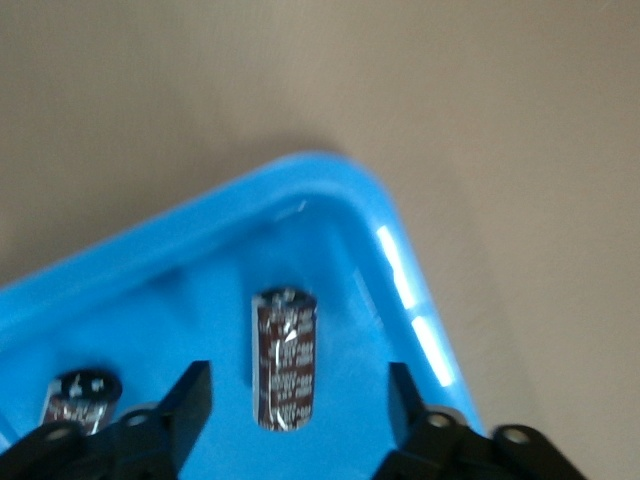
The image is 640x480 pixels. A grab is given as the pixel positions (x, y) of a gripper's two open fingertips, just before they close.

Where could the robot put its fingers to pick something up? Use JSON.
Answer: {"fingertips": [[231, 353], [335, 354]]}

